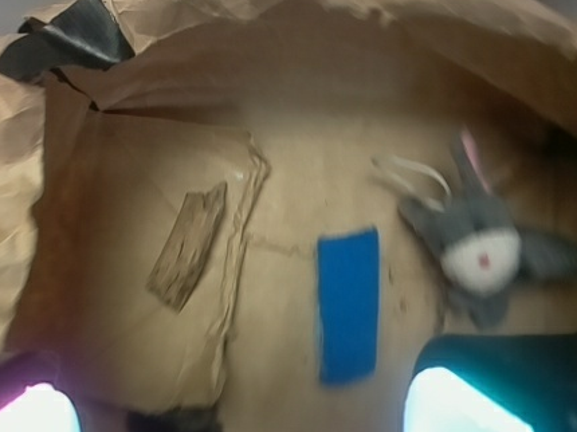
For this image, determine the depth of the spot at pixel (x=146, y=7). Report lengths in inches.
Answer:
About 5.1 in
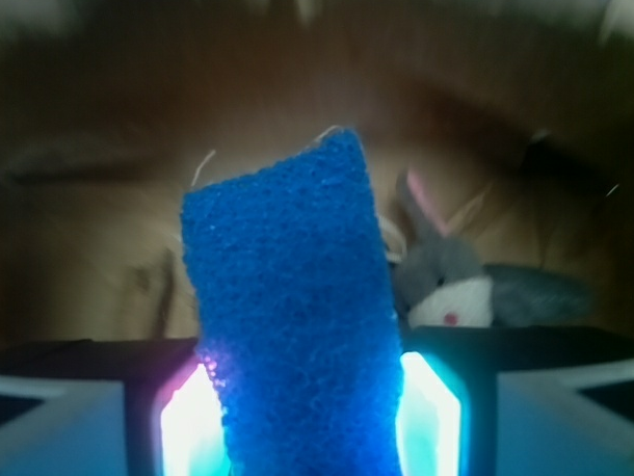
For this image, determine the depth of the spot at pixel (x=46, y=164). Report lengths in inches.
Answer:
About 5.3 in
